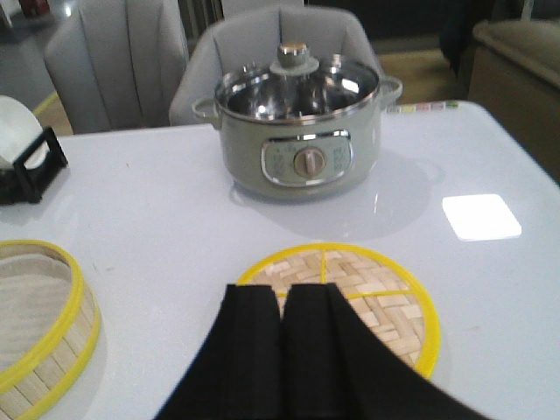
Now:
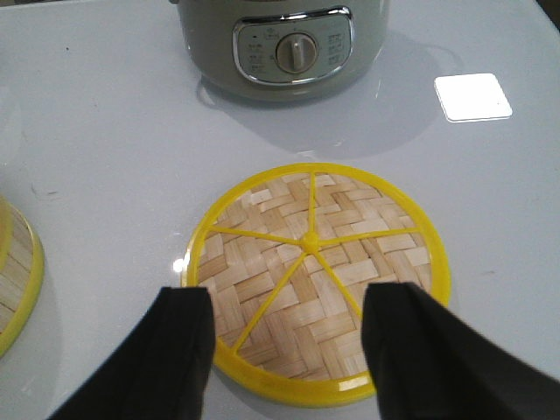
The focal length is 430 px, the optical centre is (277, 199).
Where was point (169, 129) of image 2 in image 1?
[206, 222]
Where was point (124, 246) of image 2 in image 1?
[168, 309]
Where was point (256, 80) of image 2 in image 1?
[278, 182]
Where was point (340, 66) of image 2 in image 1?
[343, 172]
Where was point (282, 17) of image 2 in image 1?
[298, 137]
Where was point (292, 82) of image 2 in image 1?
[306, 183]
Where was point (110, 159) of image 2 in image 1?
[158, 244]
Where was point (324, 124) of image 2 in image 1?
[332, 217]
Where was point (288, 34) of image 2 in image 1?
[303, 149]
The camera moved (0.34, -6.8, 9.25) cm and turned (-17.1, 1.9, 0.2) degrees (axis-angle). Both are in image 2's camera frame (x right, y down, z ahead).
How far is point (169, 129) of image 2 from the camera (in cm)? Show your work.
Same point in image 1: (206, 222)
Lens distortion: small
Without the rotation = (206, 222) rotated by (17.1, -1.9, -0.2) degrees = (189, 91)
Disparity in y = 91 - 129 = -38 px
Pixels from centre = 91 - 199 = -108 px
Depth = (focal length * move down - pixels from centre * move ahead) / disparity = (430 * (-6.8) - (-108) * 9.25) / (-38) = (-2924 - (-999)) / (-38) = -1925 / (-38) = 50.7 cm
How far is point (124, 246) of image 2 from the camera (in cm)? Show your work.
Same point in image 1: (168, 309)
Lens distortion: small
Without the rotation = (168, 309) rotated by (17.1, -1.9, -0.2) degrees = (156, 179)
Disparity in y = 179 - 246 = -67 px
Pixels from centre = 179 - 199 = -20 px
Depth = (focal length * move down - pixels from centre * move ahead) / disparity = (430 * (-6.8) - (-20) * 9.25) / (-67) = (-2924 - (-185)) / (-67) = -2739 / (-67) = 40.9 cm
